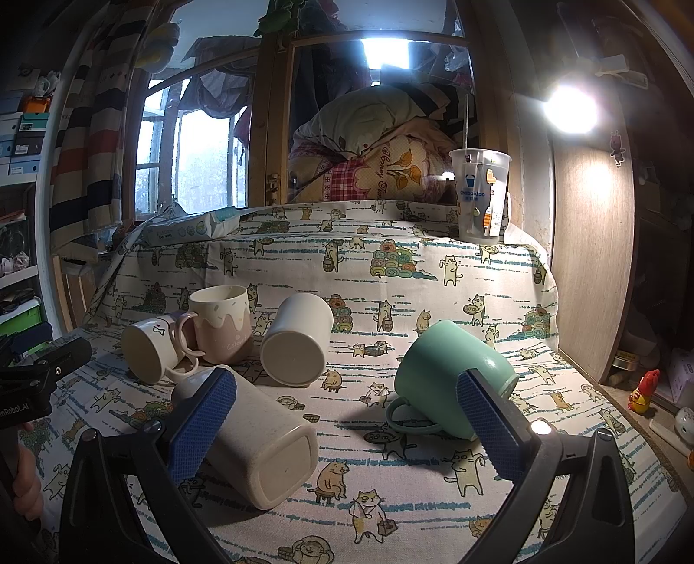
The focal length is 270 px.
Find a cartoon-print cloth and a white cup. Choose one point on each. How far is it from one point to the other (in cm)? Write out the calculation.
Cartoon-print cloth: pixel (384, 496), depth ≈ 15.1 cm
White cup: pixel (297, 339), depth ≈ 27.0 cm
Difference across the image ≈ 12.6 cm
Depth difference = 27.0 - 15.1 = 11.9 cm
Total distance = sqrt(difference across the image^2 + depth difference^2) = sqrt(12.6^2 + 11.9^2) = 17.3 cm
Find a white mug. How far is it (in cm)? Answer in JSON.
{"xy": [150, 349], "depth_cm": 24.3}
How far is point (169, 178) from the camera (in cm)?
113.1
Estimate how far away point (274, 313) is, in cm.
45.1
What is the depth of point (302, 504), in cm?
14.4
